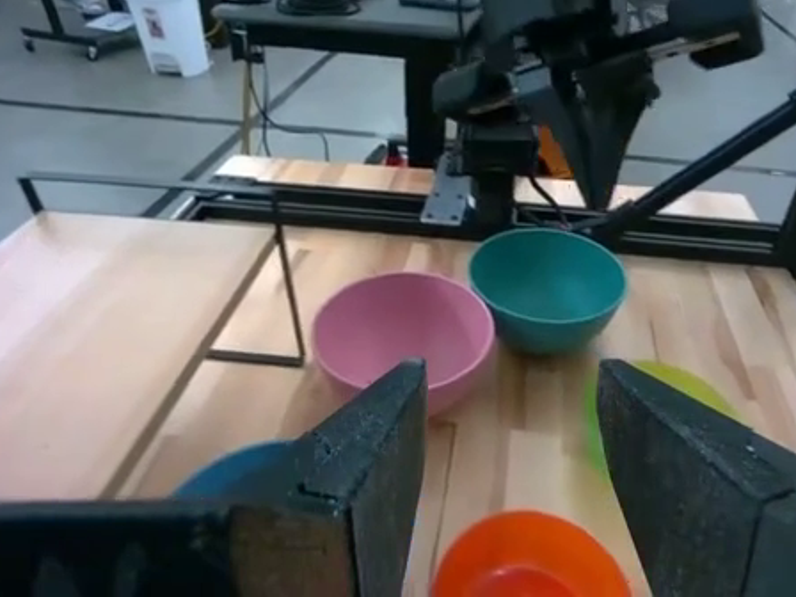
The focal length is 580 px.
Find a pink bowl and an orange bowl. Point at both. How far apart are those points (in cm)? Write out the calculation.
Pink bowl: at (404, 315), depth ~ 53.3 cm
Orange bowl: at (525, 555), depth ~ 38.2 cm
Gap across the image ~ 17.9 cm
Depth gap = 53.3 - 38.2 = 15.1 cm
Distance = sqrt(gap across the image**2 + depth gap**2) = sqrt(17.9**2 + 15.1**2) = 23.4 cm
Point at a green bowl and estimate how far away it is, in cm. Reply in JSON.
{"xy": [546, 276], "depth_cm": 60.7}
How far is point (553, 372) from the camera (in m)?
0.537
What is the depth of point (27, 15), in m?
4.504
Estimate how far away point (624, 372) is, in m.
0.098
